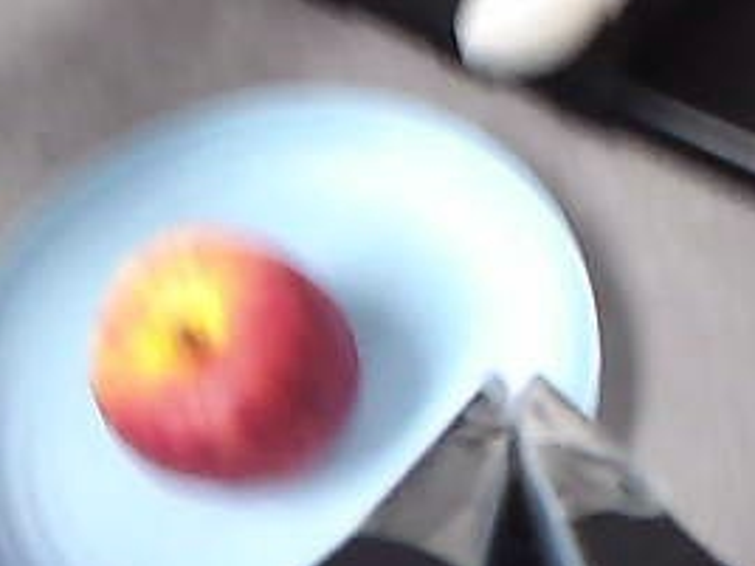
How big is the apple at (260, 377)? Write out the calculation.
Physical span ~ 7.3 cm
Opposite edges: (101, 309), (347, 414)
Apparent span = sqrt((347 - 101)**2 + (414 - 309)**2) = 267 px
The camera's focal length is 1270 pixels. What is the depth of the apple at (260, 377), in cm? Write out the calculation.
Depth = focal length * physical span / apparent span = 1270 * 7.3 / 267 = 34.7 cm
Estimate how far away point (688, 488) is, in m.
0.38
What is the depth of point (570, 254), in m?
0.40
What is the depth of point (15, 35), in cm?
50.2
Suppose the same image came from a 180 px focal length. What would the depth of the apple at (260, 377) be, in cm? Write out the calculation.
Depth = focal length * physical span / apparent span = 180 * 7.3 / 267 = 4.9 cm
